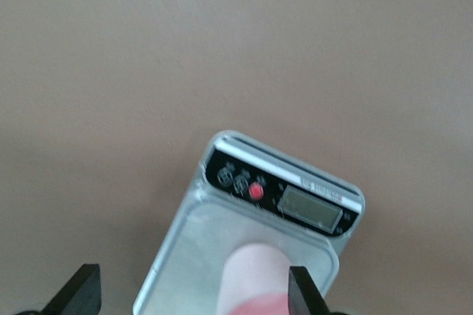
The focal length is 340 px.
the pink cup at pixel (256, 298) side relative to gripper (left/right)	right
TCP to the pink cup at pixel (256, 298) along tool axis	0.05 m
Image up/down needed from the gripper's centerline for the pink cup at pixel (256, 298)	down
